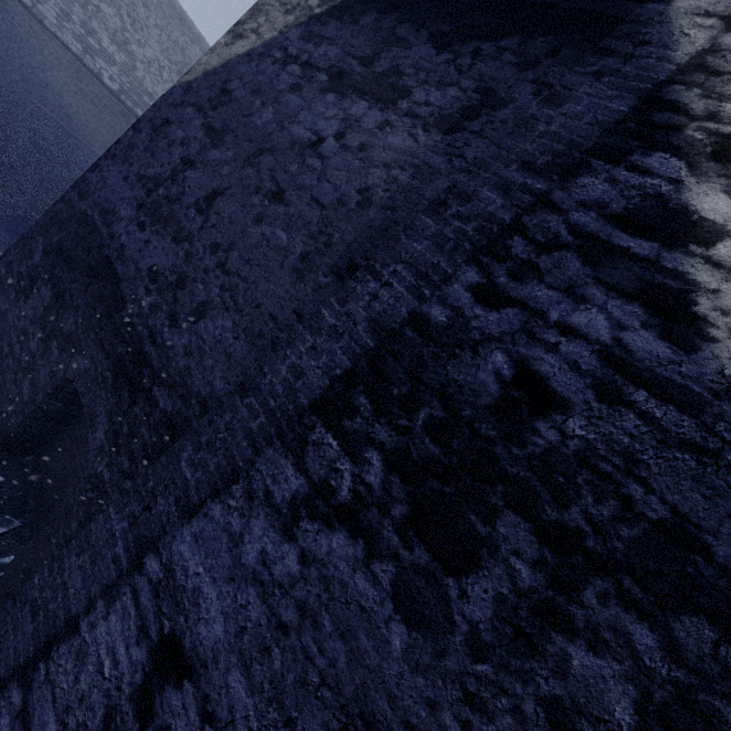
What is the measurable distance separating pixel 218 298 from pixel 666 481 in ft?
11.7

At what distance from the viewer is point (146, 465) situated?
349cm

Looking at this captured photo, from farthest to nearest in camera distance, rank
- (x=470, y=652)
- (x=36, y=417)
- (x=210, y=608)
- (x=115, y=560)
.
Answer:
(x=36, y=417)
(x=115, y=560)
(x=210, y=608)
(x=470, y=652)

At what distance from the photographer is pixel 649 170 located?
5.84 ft

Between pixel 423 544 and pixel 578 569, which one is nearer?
pixel 578 569

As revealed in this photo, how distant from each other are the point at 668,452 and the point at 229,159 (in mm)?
4857

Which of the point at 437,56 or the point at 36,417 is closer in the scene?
the point at 437,56

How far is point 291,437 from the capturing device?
2.05m

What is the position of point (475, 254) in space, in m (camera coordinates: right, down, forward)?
(0.54, -0.55, 2.00)

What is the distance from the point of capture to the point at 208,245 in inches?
164

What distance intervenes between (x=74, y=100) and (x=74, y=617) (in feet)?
84.8

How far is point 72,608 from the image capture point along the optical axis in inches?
87.9

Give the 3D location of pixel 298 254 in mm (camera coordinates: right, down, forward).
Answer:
(-584, -981, 3567)

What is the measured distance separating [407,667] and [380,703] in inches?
6.0

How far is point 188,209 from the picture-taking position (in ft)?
14.9

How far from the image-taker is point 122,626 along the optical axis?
2054 mm

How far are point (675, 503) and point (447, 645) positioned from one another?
898 millimetres

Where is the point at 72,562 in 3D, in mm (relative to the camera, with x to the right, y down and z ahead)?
(-1661, 1113, 2360)

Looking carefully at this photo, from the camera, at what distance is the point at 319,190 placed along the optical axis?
12.2 ft

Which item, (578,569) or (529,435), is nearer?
(578,569)

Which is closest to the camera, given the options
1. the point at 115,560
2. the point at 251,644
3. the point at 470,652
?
the point at 470,652

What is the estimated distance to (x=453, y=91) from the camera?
3.46 metres

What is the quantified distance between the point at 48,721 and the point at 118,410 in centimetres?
239
